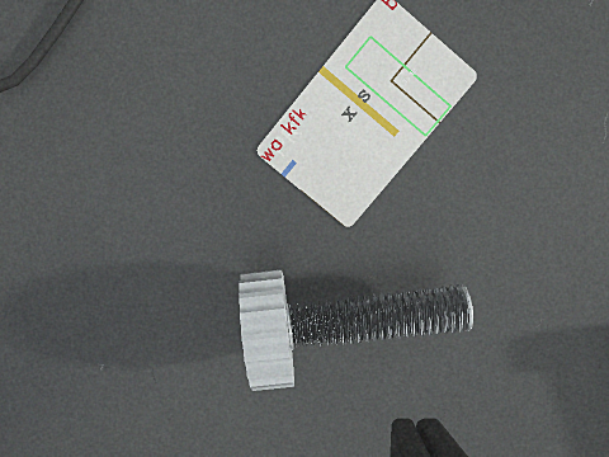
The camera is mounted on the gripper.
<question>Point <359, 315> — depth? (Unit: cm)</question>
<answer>The camera is 24cm from point <359, 315>.</answer>
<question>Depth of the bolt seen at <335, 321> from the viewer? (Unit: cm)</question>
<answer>It's about 23cm away.</answer>
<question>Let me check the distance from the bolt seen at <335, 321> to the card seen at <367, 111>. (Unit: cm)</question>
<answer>9cm</answer>
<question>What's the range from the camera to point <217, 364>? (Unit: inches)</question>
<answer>Somewhere near 11in.</answer>
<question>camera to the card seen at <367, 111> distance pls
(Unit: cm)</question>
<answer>25cm or so.</answer>
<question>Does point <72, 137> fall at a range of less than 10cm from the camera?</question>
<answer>No.</answer>
